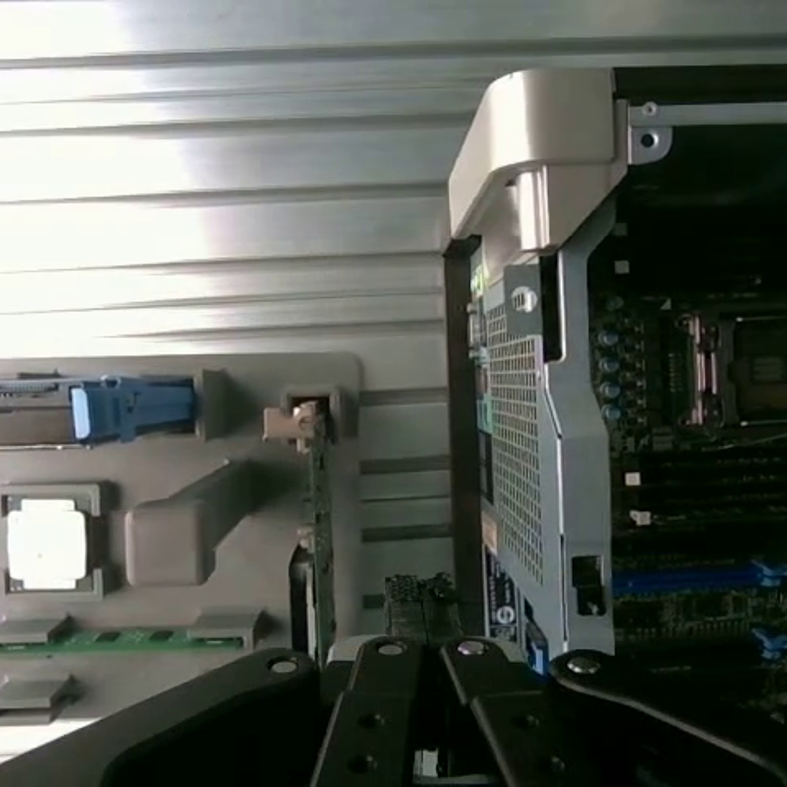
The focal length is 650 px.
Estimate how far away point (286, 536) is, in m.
0.372
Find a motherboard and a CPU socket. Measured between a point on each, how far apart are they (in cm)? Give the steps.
Motherboard: at (755, 328), depth ≈ 36.0 cm
CPU socket: at (764, 359), depth ≈ 36.0 cm
Offset across the image ≈ 1.8 cm
Depth offset = 36.0 - 36.0 = 0.0 cm
Straight-line distance = √(offset across the image² + depth offset²) = √(1.8² + 0.0²) = 1.8 cm
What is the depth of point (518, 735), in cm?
8.1
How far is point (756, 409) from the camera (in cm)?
36.0
